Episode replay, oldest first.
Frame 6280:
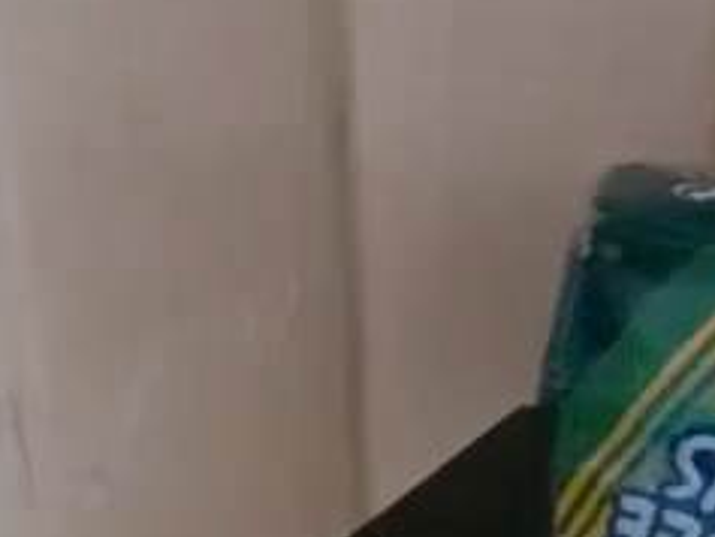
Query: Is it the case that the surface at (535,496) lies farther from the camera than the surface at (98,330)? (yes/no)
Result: no
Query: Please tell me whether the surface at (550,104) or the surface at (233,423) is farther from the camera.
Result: surface at (233,423)
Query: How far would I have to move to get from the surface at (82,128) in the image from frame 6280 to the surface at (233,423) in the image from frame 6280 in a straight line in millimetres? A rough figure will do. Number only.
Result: 44
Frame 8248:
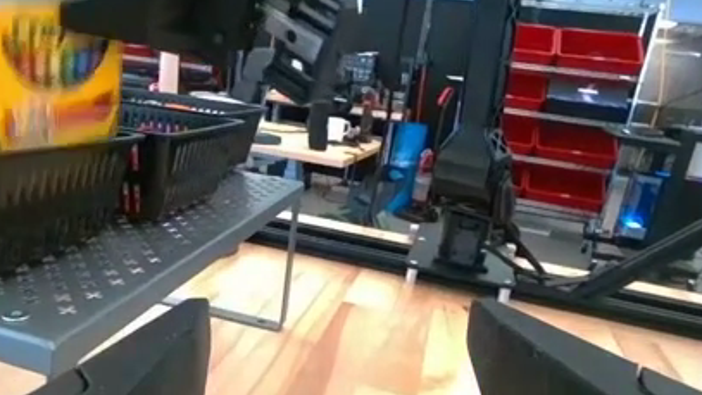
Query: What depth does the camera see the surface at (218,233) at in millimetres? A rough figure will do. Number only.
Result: 307
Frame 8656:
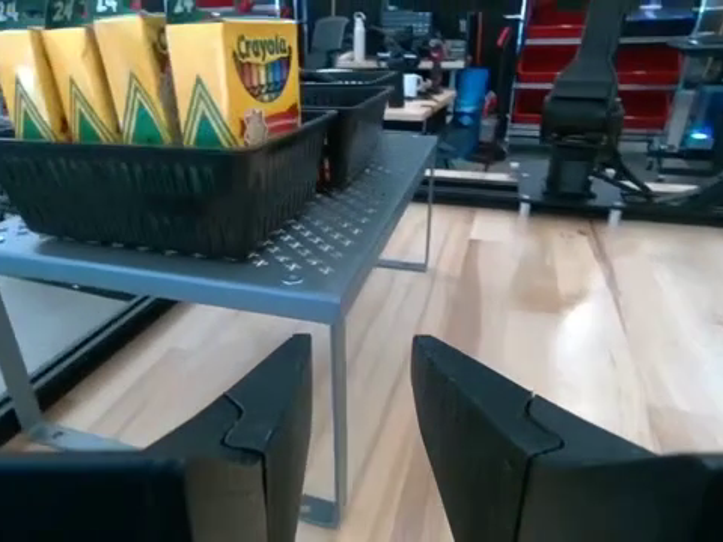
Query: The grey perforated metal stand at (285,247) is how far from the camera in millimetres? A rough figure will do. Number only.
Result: 234
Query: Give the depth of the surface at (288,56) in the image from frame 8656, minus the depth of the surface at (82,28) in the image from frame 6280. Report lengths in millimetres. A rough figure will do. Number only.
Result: 104
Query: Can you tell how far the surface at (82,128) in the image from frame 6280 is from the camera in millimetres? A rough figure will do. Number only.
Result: 140
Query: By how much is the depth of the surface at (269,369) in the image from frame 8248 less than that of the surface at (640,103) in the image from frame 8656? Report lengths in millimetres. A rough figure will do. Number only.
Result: 3247
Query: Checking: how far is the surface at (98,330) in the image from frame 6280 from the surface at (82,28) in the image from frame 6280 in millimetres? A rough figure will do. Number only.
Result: 40
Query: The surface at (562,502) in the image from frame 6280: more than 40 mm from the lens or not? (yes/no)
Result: yes
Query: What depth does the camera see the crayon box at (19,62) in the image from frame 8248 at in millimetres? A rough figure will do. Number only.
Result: 202
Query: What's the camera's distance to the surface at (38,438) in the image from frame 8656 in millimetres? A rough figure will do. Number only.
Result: 292
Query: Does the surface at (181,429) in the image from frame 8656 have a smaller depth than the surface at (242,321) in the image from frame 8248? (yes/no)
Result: yes
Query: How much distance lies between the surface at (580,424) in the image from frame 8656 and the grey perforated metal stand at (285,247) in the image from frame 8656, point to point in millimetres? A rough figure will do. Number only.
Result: 182
